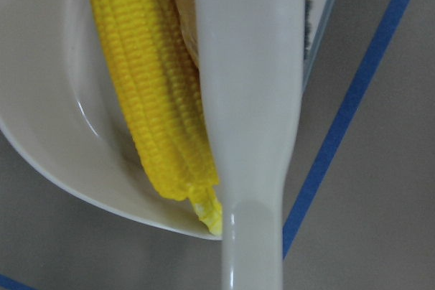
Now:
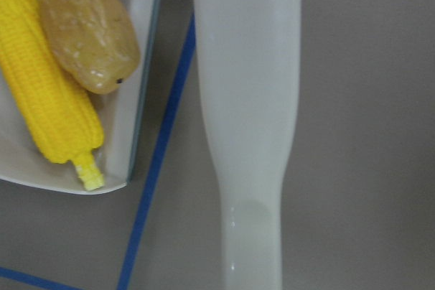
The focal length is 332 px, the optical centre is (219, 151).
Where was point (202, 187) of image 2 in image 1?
[364, 241]
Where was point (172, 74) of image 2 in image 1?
[350, 82]
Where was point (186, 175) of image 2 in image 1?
[344, 223]
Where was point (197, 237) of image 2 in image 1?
out of view
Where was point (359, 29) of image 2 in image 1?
out of view
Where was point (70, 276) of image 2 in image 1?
out of view
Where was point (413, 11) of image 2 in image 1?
out of view
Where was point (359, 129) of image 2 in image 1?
out of view
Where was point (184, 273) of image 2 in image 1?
out of view
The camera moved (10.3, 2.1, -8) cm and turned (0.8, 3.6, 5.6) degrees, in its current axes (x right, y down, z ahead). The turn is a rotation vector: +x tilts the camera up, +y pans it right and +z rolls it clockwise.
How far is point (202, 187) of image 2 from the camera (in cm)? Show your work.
In image 1: (364, 241)
Lens distortion: small
With the camera's turn undone = (364, 241) rotated by (-0.8, -3.6, -5.6) degrees = (348, 230)
Disparity in x = 348 - 202 = 146 px
Pixels from centre = 348 - 219 = 129 px
Depth = (focal length * move right - pixels from centre * move ahead) / disparity = (332 * 10.3 - 129 * (-8)) / 146 = (3419.6 - (-1032)) / 146 = 4451.6 / 146 = 30.5 cm
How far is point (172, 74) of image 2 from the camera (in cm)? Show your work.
In image 1: (350, 82)
Lens distortion: small
With the camera's turn undone = (350, 82) rotated by (-0.8, -3.6, -5.6) degrees = (319, 77)
Disparity in x = 319 - 172 = 147 px
Pixels from centre = 319 - 219 = 100 px
Depth = (focal length * move right - pixels from centre * move ahead) / disparity = (332 * 10.3 - 100 * (-8)) / 147 = (3419.6 - (-800)) / 147 = 4219.6 / 147 = 28.7 cm
